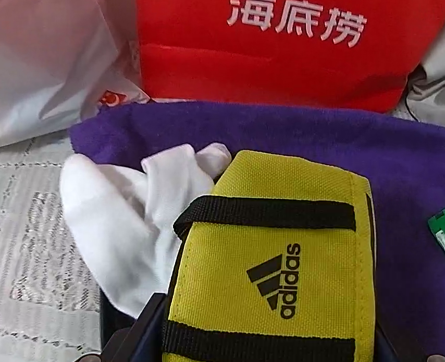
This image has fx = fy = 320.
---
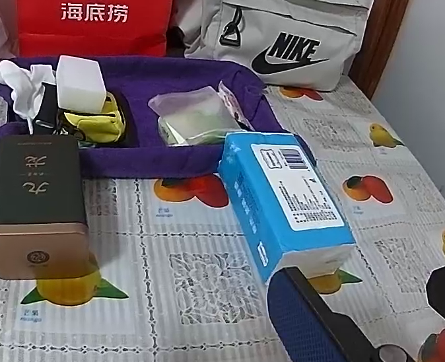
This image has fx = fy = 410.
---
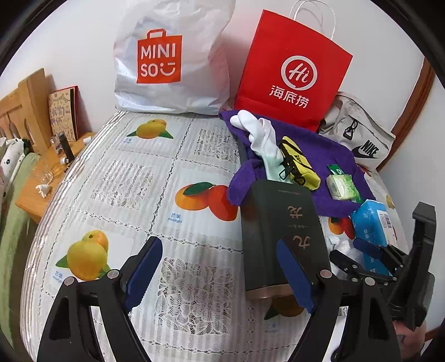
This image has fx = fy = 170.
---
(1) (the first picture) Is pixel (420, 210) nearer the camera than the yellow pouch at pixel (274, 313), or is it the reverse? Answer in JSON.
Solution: {"value": "yellow pouch at pixel (274, 313)"}
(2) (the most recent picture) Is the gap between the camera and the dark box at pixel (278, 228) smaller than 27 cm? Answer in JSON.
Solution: {"value": true}
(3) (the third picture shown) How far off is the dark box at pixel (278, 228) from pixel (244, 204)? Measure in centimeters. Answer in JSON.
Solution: {"value_cm": 6.5}
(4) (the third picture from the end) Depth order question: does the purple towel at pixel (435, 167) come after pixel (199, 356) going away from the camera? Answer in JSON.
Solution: {"value": true}
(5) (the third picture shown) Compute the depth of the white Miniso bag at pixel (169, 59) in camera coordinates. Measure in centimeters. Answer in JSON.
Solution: {"value_cm": 20.6}
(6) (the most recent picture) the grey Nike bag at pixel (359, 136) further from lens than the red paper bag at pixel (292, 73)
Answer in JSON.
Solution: {"value": true}
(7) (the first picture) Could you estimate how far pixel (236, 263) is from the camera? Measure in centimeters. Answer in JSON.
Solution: {"value_cm": 9.7}
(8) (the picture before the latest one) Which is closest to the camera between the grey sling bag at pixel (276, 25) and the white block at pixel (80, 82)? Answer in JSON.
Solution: {"value": "white block"}
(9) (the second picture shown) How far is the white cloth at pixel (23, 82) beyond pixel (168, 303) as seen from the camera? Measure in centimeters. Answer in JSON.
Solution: {"value_cm": 7.4}
